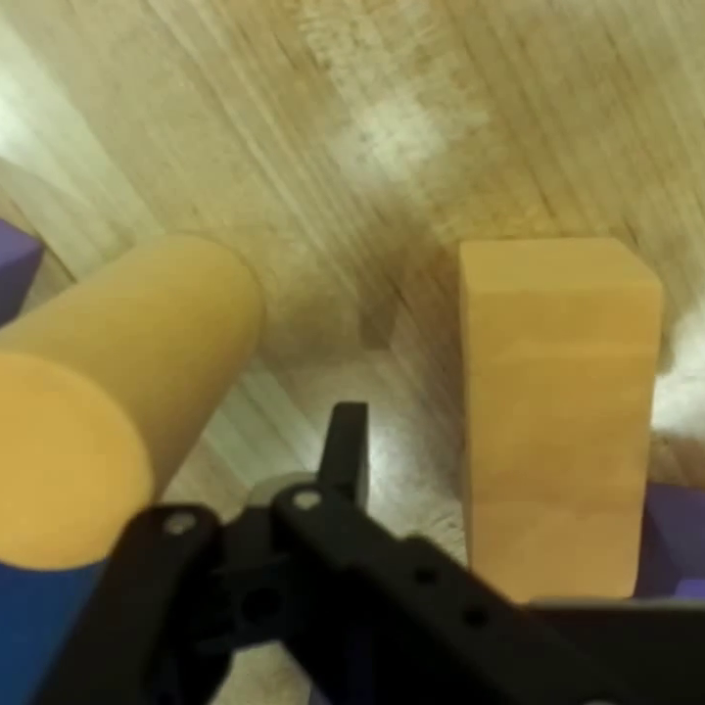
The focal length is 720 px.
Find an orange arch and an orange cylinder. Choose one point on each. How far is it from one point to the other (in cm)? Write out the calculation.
Orange arch: at (561, 421), depth ~ 14.6 cm
Orange cylinder: at (85, 411), depth ~ 10.5 cm
Offset across the image ~ 7.8 cm
Depth offset = 14.6 - 10.5 = 4.1 cm
Total distance = sqrt(offset across the image**2 + depth offset**2) = sqrt(7.8**2 + 4.1**2) = 8.8 cm
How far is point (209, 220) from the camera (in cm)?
17.3
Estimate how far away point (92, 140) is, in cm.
16.7
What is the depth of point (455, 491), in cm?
20.0
